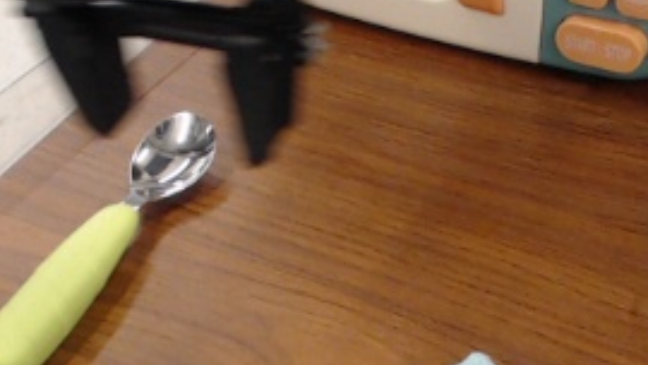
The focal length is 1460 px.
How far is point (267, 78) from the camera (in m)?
0.438
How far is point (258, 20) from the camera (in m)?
0.434
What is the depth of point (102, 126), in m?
0.481
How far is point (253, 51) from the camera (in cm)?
43.1
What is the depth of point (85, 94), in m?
0.469
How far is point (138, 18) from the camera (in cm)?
45.0
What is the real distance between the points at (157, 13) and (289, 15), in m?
0.045
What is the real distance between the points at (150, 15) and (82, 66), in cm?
3.1
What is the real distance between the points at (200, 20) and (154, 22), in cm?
1.6
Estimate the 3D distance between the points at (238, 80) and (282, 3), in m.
0.026
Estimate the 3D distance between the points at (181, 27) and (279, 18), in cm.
3.4
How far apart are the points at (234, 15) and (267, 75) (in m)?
0.024
